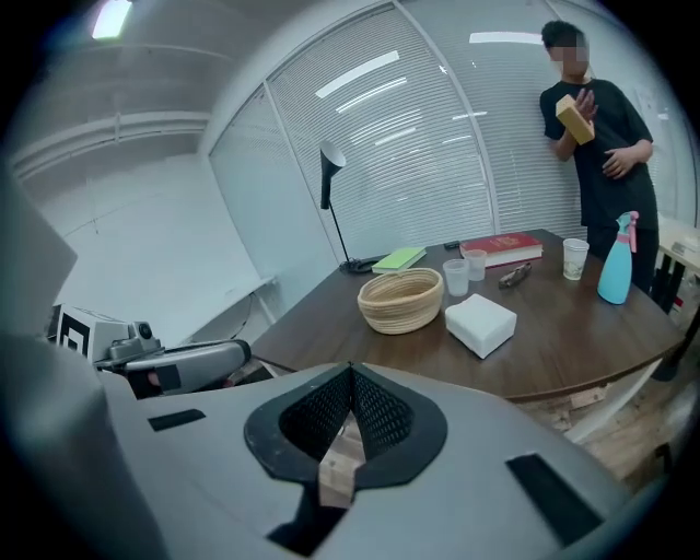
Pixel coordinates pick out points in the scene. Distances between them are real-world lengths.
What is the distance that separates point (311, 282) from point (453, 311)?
4.324ft

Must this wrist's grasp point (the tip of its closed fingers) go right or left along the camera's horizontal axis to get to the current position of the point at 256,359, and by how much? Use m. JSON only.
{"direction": "left", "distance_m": 0.295}

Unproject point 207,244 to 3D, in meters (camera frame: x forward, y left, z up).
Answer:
(1.330, 1.453, 0.371)

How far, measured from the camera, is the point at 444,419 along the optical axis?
48 mm

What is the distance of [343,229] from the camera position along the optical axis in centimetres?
109.7

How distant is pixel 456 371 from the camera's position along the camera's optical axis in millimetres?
225

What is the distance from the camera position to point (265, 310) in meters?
1.718

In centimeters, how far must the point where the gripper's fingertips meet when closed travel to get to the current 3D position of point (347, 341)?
30.1

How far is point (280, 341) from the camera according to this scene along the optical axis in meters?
0.484

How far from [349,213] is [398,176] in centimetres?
38.0

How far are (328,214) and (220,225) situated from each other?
1275 millimetres

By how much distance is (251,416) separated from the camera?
0.047 metres

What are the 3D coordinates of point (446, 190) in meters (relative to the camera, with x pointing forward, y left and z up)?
(0.754, -0.512, 0.488)

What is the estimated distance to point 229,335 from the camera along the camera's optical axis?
4.499ft

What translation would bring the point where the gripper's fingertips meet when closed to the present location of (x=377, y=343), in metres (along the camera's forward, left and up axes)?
(0.245, -0.065, -0.087)

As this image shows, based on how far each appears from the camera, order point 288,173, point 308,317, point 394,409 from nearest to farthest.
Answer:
point 394,409, point 308,317, point 288,173

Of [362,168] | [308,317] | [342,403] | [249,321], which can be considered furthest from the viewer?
[249,321]

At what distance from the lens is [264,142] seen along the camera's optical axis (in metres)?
0.983

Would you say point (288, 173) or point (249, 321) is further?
point (249, 321)

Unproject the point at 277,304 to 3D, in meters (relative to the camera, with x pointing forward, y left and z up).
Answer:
(1.845, 0.880, -0.277)

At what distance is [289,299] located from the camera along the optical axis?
1718 millimetres

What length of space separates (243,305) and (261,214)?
0.932 meters

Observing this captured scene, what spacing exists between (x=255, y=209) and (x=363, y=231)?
3.473ft

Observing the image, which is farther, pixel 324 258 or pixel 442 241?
pixel 324 258

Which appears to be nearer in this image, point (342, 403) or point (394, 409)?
point (394, 409)

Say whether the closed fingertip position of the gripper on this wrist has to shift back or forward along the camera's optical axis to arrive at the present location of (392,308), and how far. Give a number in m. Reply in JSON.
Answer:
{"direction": "forward", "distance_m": 0.215}

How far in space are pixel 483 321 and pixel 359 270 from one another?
0.633m
